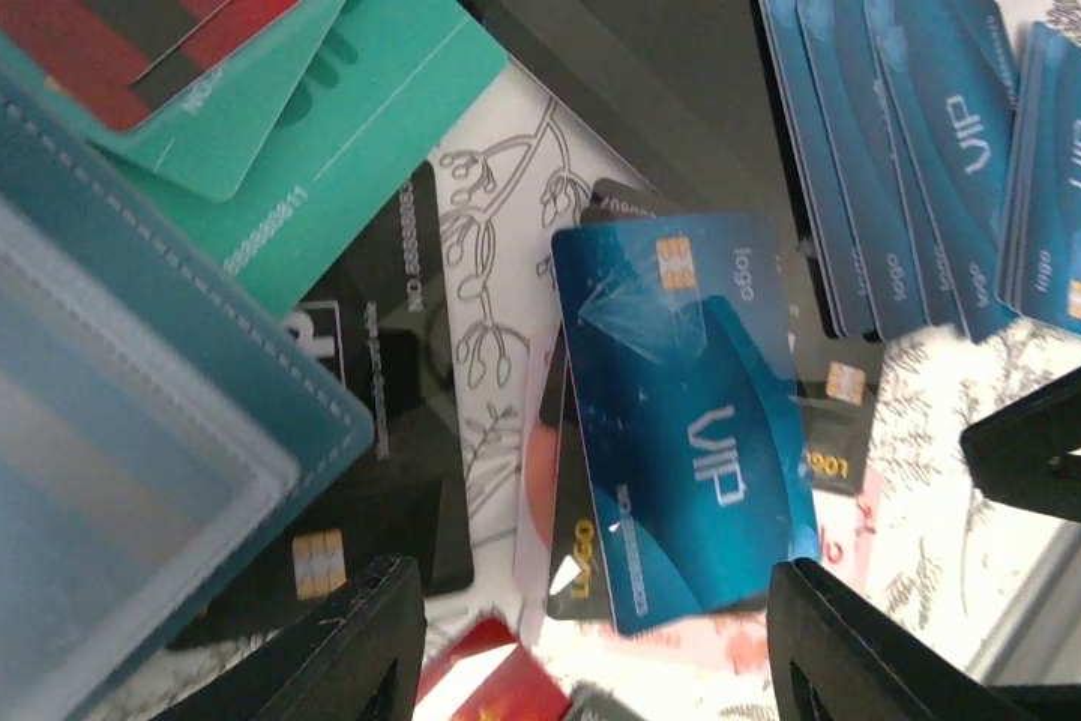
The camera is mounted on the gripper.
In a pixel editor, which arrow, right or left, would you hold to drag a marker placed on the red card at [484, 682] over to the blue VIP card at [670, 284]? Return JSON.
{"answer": "right"}
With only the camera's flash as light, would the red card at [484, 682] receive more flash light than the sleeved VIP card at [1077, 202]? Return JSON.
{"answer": "yes"}
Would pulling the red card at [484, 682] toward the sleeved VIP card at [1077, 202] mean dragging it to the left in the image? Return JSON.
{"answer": "no"}
